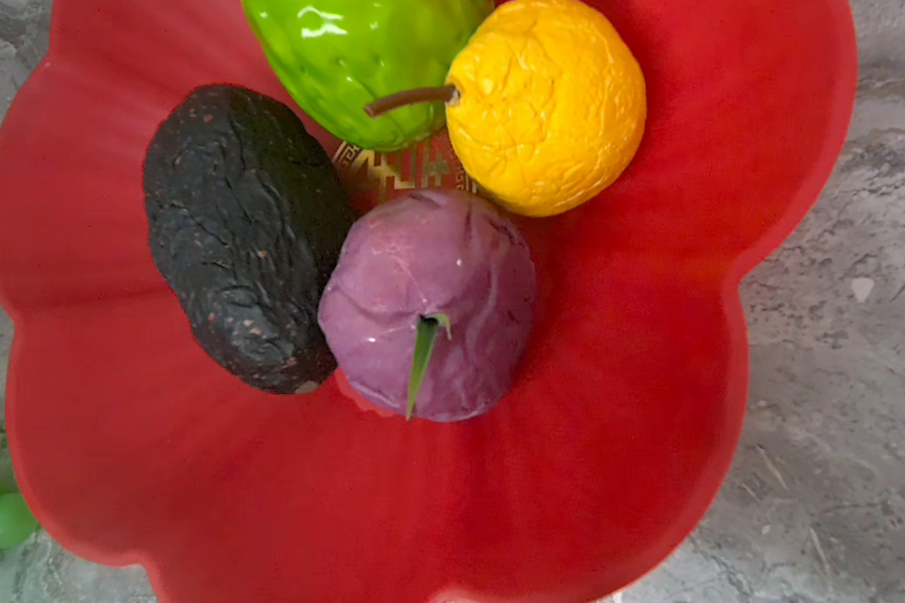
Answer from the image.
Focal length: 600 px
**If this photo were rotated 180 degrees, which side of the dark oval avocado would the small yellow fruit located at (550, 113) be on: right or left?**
Left

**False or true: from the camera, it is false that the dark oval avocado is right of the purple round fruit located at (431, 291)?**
True

